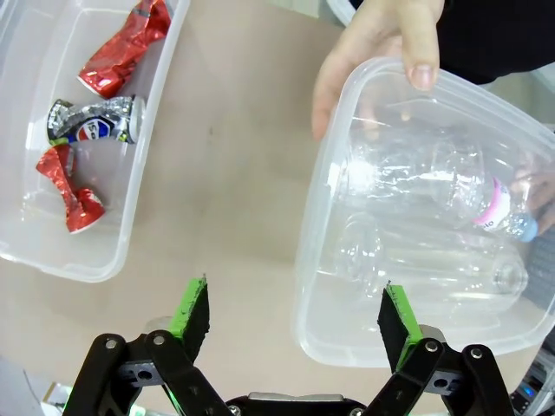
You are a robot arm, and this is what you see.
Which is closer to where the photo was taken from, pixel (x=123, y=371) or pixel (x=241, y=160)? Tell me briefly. Looks like pixel (x=123, y=371).
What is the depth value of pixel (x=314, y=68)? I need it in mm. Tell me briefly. About 344 millimeters.
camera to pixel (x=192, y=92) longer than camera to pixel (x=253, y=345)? No.
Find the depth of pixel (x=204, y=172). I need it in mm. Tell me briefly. Approximately 349 millimeters.
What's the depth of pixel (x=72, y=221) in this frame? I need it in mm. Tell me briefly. About 290 millimeters.
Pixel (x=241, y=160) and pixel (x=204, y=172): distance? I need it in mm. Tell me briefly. About 45 millimeters, straight-line.
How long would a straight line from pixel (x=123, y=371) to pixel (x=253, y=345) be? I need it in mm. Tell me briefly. That's roughly 345 millimeters.
